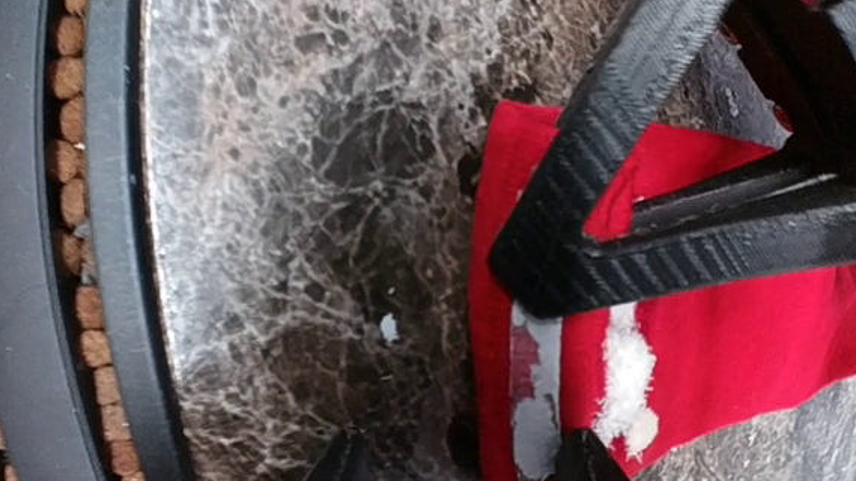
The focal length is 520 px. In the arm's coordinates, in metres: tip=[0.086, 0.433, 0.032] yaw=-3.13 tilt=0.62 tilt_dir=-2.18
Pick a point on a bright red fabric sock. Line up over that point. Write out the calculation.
Bright red fabric sock: pixel (748, 349)
Going straight down, the gripper lands at: (427, 409)
Error right in the image ≈ 0.084 m
Error up in the image ≈ 0.005 m
Image right, in the arm's axes = (cos(yaw), sin(yaw)) = (cos(-3.13), sin(-3.13)) = (-1.000, -0.012)
Image up, in the arm's axes = (-sin(yaw), cos(yaw)) = (0.012, -1.000)
Move = error right * image right + error up * image up = 0.084 * (-1.000, -0.012) + 0.005 * (0.012, -1.000) = (-0.084, -0.006) m
Goal = tip + move = (0.086, 0.433) + (-0.084, -0.006) = (0.002, 0.427) m
Length of the move = sqrt((-0.084)^2 + (-0.006)^2) = 0.084 m
Lined up before the move (within 0.02 m)? 0.084 >= 0.02, so no
